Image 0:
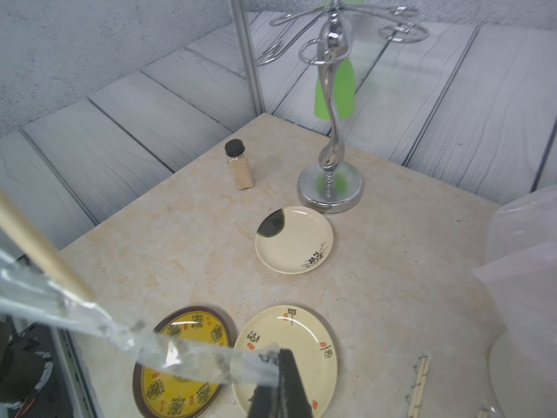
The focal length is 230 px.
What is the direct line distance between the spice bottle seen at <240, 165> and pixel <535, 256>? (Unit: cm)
47.0

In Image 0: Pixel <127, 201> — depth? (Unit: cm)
64.4

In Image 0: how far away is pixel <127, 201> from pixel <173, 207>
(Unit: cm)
17.6

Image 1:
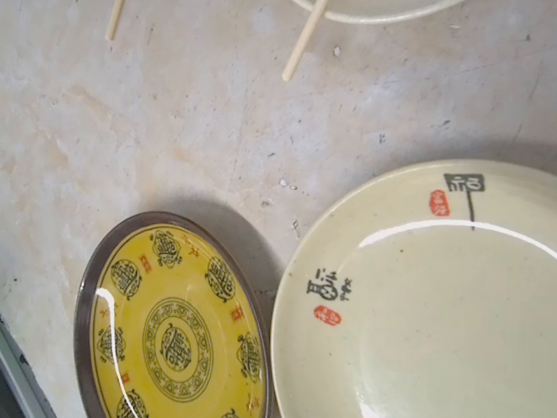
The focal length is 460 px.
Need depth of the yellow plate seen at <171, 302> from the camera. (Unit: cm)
27.1

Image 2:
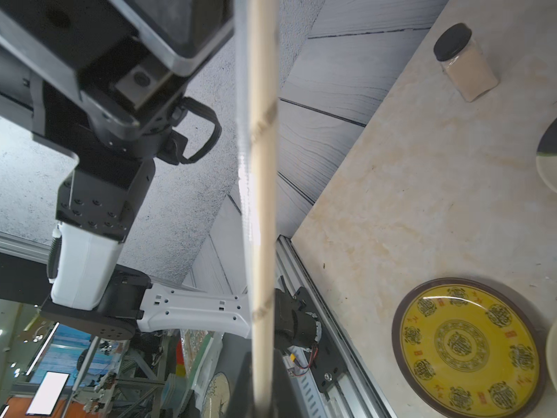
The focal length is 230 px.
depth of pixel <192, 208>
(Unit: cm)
60.0

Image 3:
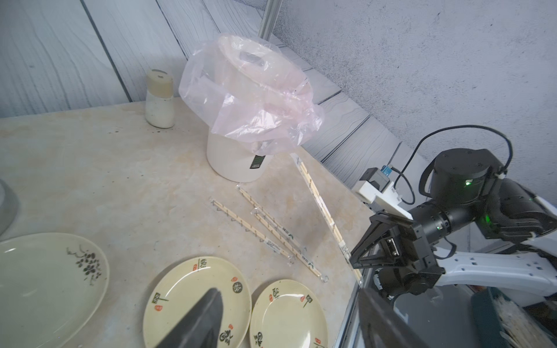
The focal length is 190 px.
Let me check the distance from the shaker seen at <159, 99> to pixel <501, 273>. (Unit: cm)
72.0

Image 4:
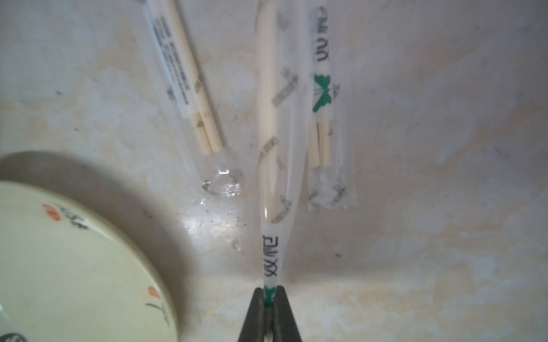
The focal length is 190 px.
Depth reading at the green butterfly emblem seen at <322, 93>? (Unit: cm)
8.1

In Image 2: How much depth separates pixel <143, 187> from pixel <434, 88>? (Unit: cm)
27.5

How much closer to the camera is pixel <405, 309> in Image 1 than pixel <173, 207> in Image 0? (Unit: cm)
36.3

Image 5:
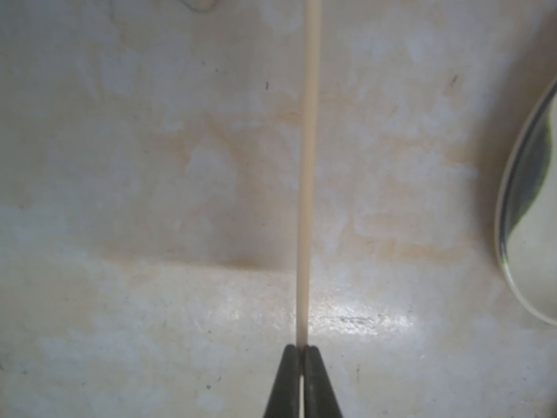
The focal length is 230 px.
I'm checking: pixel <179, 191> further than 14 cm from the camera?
No.

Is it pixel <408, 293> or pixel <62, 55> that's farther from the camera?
pixel <408, 293>

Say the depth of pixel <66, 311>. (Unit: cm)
11.9

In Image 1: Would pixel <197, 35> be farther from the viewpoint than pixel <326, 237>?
Yes.

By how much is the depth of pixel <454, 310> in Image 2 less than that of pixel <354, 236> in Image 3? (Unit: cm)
25.4

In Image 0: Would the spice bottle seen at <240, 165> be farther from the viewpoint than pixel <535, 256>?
Yes.

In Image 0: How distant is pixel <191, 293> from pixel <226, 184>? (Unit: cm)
26.3

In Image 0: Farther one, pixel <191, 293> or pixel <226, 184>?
pixel <226, 184>

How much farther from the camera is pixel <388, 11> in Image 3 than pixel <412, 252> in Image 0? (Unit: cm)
10.7

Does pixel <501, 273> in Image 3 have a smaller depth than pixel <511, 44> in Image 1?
No.

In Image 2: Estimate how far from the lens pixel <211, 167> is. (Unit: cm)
57.2

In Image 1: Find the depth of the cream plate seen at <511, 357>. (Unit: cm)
18.8

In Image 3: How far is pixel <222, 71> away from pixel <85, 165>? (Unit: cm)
29.9

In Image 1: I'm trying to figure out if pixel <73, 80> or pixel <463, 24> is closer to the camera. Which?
pixel <463, 24>

